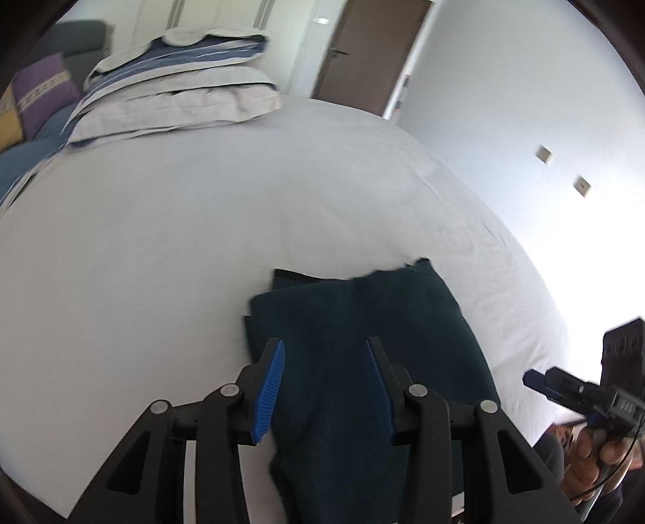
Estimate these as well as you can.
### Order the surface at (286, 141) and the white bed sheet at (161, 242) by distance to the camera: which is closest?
It's the white bed sheet at (161, 242).

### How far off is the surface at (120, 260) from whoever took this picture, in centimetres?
Looks like 23.5cm.

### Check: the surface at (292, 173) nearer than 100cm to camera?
Yes.

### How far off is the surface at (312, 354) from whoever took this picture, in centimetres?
Estimated at 22.6cm.

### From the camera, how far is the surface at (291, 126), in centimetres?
Its depth is about 68.9cm.

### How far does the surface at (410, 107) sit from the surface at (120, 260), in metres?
About 2.910m.

